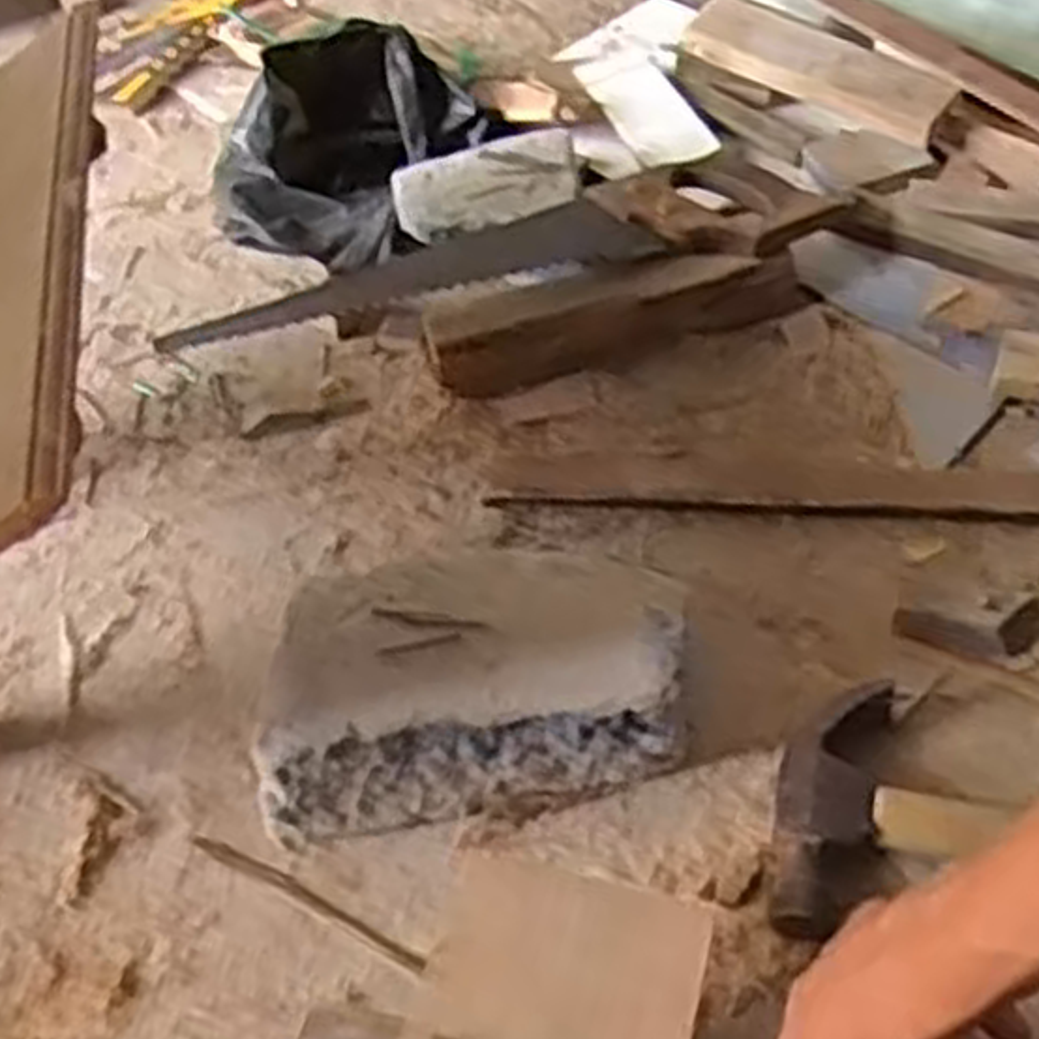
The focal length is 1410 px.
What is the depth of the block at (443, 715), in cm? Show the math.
Edge pixels: (258, 718), (685, 653)
Actual size ≈ 21.7 cm
Apparent size = √((685 - 258)² + (718 - 653)²) = 432 px
Depth = focal length · actual size / apparent size = 1410 · 21.7 / 432 = 70.8 cm
